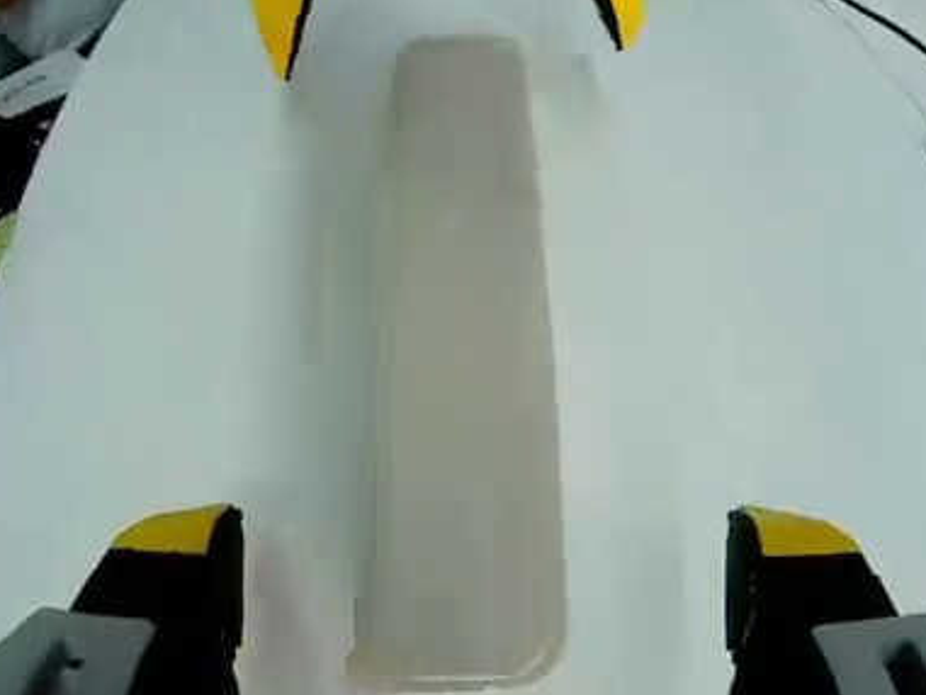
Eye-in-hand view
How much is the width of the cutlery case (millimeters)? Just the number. 59
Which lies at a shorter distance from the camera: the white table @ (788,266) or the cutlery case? cutlery case
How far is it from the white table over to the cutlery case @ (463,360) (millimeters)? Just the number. 147
